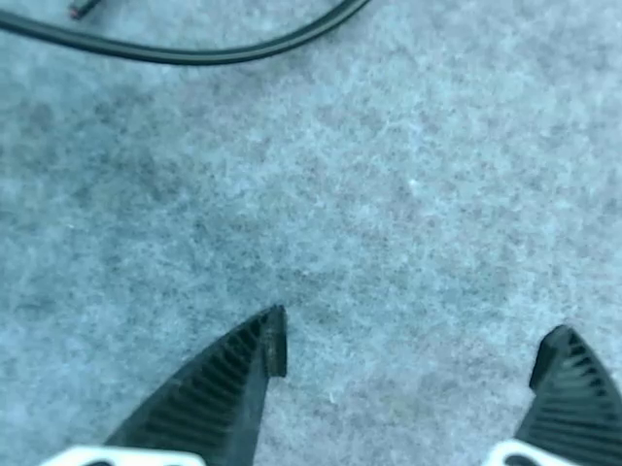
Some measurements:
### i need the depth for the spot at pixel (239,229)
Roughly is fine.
around 115mm

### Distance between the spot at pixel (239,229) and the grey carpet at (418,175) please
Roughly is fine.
around 51mm

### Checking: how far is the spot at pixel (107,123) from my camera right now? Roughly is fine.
around 110mm

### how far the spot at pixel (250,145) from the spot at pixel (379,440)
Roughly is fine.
around 88mm

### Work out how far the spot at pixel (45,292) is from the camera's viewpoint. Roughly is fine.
around 109mm

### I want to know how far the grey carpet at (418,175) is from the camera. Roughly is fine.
around 122mm

